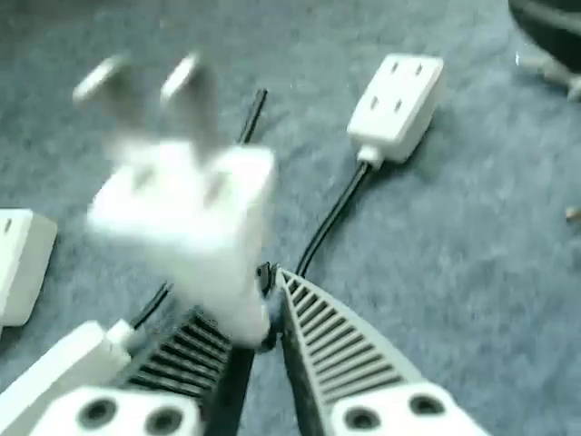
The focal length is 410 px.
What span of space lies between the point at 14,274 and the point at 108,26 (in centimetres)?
16.8

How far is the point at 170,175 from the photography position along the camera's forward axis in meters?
0.074

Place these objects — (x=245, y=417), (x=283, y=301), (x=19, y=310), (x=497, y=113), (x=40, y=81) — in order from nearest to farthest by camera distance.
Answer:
(x=283, y=301), (x=245, y=417), (x=19, y=310), (x=497, y=113), (x=40, y=81)

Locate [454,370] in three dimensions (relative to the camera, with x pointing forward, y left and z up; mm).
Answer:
(143, -57, -53)

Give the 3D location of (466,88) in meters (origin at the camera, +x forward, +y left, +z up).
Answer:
(0.203, -0.087, 0.064)

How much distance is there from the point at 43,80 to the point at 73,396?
0.744 feet

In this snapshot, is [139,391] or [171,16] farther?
[171,16]

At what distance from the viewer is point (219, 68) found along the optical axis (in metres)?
0.229

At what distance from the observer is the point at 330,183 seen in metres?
0.184

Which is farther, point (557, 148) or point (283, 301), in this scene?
point (557, 148)

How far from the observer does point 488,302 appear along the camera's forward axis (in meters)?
0.152

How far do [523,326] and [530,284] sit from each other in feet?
0.054

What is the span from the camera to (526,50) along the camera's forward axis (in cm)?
21.2

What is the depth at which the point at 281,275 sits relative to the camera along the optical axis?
12.3 centimetres

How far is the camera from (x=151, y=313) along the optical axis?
16.4 centimetres

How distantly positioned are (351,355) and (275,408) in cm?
6.7

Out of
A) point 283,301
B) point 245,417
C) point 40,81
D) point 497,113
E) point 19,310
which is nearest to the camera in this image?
point 283,301

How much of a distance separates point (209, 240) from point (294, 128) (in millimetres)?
143

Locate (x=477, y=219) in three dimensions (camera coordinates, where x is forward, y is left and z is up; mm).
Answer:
(169, -76, 0)

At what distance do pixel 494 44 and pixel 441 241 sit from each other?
12.2 cm

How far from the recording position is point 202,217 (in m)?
0.069

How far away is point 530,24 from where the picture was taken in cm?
13.2

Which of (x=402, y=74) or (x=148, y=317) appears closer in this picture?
(x=148, y=317)
